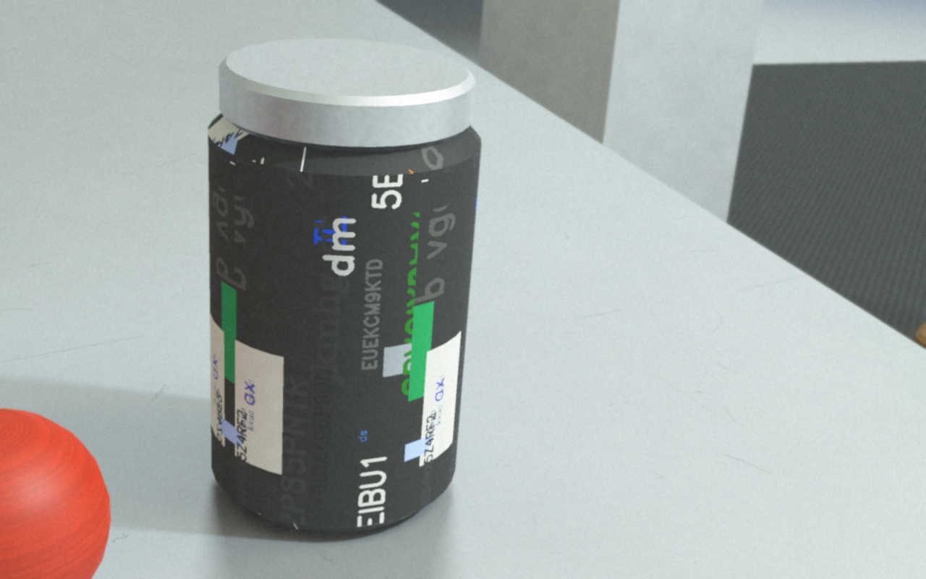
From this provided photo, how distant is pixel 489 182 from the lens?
2.297 feet

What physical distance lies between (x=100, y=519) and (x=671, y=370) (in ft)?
0.828

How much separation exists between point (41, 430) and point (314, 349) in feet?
0.246

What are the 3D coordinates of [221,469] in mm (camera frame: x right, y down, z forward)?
(-74, 55, 380)

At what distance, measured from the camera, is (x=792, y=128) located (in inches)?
175.68

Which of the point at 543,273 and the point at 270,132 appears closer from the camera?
the point at 270,132

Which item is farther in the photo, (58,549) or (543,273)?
(543,273)

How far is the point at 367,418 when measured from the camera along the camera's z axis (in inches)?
14.00

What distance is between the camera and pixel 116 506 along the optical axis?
38.1 cm

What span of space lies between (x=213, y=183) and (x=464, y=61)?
646mm

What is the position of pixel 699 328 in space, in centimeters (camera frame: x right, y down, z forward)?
(10.2, 1.7, 53.5)

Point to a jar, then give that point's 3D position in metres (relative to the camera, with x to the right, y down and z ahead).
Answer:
(339,278), at (-0.034, -0.003, 0.336)

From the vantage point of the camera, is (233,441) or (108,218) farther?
(108,218)

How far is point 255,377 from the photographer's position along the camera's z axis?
0.355m

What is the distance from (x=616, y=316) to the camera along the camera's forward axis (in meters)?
0.540

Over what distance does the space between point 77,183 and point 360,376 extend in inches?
13.97

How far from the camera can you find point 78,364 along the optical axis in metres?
0.464

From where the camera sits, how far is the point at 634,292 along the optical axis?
56.7 cm
